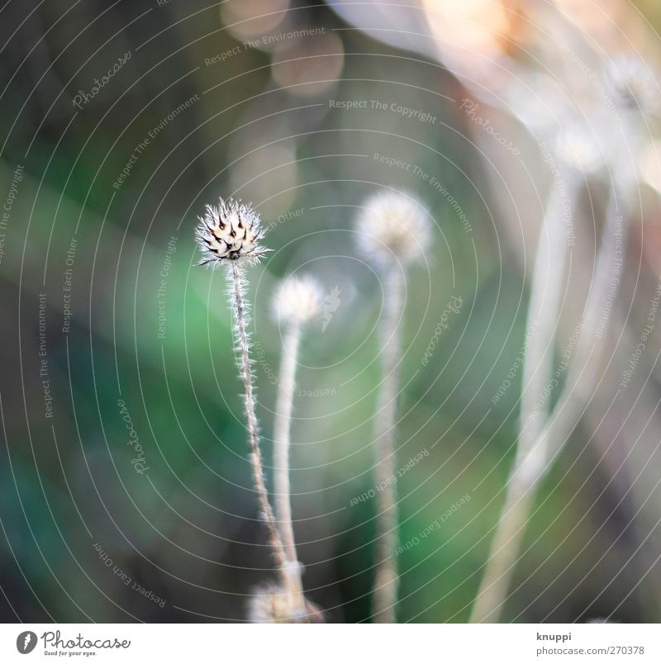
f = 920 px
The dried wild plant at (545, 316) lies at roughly 16.7 cm from the camera.
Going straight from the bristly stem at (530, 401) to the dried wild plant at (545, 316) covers 1.6 cm.
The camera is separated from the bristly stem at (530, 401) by 16.8 cm.
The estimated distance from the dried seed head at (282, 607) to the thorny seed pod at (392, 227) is 7.1 cm.
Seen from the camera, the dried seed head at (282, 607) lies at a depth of 16.7 cm.
